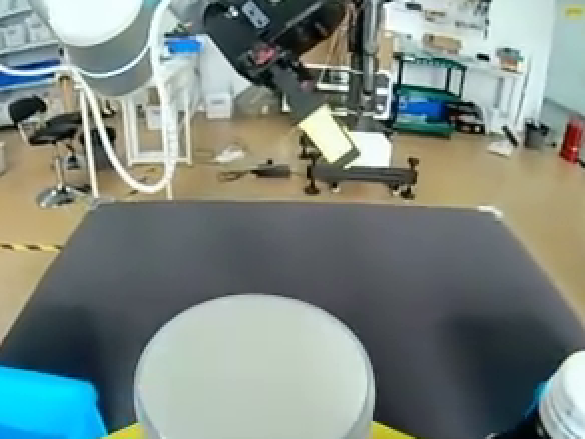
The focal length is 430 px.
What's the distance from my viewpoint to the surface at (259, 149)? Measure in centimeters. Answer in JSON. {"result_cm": 305.4}
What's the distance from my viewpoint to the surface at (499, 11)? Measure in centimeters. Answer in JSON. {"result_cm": 367.5}
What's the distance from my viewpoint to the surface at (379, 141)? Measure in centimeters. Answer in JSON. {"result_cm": 245.4}
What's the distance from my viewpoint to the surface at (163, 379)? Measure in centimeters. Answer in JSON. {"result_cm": 6.7}
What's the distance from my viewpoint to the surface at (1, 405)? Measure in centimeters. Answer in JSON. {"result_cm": 25.0}
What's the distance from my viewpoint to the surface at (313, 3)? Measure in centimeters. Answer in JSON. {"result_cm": 32.7}
